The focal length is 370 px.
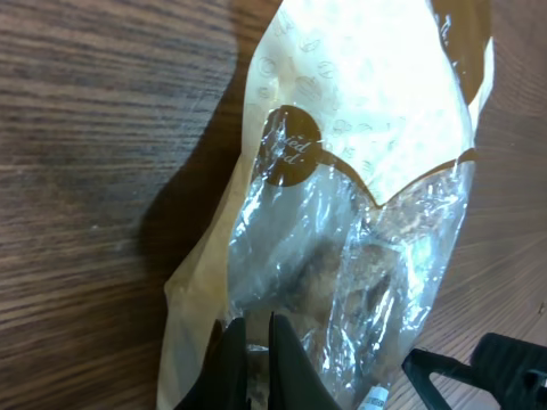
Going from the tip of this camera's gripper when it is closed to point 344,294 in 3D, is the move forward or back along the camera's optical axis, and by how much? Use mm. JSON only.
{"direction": "forward", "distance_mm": 25}

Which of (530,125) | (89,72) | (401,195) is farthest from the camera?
(530,125)

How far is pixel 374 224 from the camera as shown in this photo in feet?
0.416

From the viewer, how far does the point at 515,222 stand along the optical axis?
0.330 metres

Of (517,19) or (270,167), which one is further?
(517,19)

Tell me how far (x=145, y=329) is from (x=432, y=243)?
10.7cm

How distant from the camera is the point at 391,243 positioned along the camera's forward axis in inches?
5.16

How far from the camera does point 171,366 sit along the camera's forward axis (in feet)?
0.329

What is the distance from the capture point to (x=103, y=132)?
0.267 feet

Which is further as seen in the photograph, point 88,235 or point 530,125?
point 530,125

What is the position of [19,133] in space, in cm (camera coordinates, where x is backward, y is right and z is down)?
(-7.1, -5.0, -1.4)

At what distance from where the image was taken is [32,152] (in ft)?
0.238

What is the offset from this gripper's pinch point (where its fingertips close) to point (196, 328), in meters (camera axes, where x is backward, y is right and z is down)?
(-0.001, -0.016, -0.002)

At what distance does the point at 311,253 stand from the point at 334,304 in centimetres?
1.9

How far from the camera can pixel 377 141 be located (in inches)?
4.88

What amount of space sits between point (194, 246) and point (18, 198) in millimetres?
44

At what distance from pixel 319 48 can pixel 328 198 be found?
4.4 centimetres

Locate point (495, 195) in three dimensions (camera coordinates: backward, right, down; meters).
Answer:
(-0.276, 0.163, -0.007)

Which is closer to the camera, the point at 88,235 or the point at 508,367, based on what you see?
the point at 88,235

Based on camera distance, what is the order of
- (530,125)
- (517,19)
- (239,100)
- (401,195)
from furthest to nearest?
(530,125) > (517,19) > (401,195) > (239,100)

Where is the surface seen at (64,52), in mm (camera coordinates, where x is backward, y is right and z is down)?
(-73, -43, -31)

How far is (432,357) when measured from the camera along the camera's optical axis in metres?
0.222

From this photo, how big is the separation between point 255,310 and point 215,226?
28 mm

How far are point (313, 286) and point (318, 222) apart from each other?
0.79 inches

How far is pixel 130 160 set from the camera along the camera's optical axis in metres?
0.087

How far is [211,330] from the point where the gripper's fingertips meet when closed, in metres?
0.012

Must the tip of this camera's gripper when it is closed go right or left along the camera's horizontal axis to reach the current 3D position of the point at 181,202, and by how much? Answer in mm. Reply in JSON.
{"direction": "left", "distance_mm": 20}
